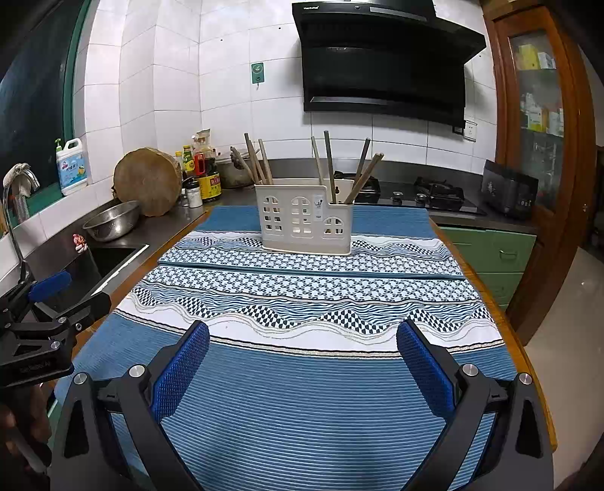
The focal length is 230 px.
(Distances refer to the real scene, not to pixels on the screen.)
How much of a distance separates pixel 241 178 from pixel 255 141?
0.284 m

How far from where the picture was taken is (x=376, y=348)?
0.272 m

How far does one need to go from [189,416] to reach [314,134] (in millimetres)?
1277

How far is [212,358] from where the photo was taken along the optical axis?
0.267 metres

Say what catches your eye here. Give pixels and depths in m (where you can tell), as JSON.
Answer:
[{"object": "wooden cabinet", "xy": [536, 151]}, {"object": "gas hob", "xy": [427, 196], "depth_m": 0.910}]

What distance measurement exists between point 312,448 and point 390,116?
4.440 feet

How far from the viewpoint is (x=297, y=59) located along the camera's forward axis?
91.1 cm

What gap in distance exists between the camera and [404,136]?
1.063 metres

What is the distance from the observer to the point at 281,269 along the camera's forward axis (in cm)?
43.2

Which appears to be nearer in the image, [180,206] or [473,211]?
[473,211]

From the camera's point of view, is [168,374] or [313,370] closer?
[168,374]

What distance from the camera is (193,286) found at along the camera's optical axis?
40.3 centimetres

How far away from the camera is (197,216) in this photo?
0.792m

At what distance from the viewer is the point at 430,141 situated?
41.15 inches

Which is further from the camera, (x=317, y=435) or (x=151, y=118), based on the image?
(x=151, y=118)

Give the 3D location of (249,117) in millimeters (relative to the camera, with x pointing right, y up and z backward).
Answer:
(-287, 781, -1115)

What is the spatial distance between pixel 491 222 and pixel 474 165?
0.594 meters

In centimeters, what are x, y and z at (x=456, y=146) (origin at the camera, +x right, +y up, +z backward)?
(90.5, 64.3, -102.0)
